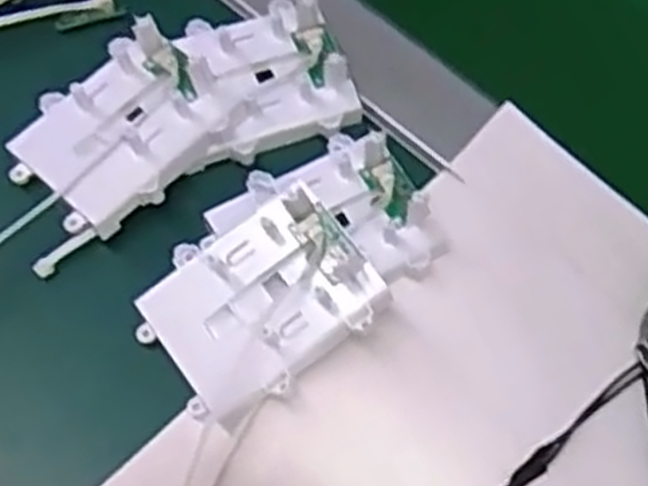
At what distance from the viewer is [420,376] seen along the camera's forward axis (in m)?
0.378

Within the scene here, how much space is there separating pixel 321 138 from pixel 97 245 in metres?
0.103

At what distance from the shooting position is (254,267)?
0.377 m

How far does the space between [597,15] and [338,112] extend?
0.225 m

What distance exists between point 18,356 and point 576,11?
376mm

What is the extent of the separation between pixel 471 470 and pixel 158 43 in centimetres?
21.5

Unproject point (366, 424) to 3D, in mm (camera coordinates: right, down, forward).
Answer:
(16, 68, 367)

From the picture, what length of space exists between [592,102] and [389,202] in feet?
0.851

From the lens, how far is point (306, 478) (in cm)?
35.9

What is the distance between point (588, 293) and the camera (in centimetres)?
39.5

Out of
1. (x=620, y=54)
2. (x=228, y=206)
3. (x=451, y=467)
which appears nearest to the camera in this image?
(x=451, y=467)

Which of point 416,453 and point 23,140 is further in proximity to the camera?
point 23,140

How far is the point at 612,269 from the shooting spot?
393 mm

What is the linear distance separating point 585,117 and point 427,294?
0.889 feet

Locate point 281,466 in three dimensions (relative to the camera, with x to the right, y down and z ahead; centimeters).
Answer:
(-1.6, 8.2, 36.0)

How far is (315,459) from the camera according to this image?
0.361m

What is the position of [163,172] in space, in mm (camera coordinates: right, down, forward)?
(-64, -28, 401)

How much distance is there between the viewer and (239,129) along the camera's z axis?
41.7 cm

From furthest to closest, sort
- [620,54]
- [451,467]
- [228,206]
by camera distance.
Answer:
[620,54] > [228,206] > [451,467]

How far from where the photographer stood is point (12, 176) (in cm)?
41.0

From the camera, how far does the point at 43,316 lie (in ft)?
1.300

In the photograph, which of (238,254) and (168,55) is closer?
(238,254)
